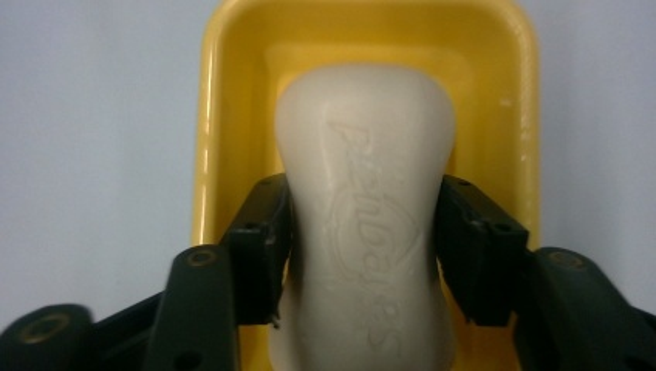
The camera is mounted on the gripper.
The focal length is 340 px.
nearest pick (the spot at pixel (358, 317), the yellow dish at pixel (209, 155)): the spot at pixel (358, 317)
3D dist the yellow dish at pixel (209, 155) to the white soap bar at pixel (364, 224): 5 cm
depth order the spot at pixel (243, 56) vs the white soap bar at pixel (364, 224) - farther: the spot at pixel (243, 56)
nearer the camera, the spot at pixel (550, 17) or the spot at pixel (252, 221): the spot at pixel (252, 221)
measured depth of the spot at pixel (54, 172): 13 cm
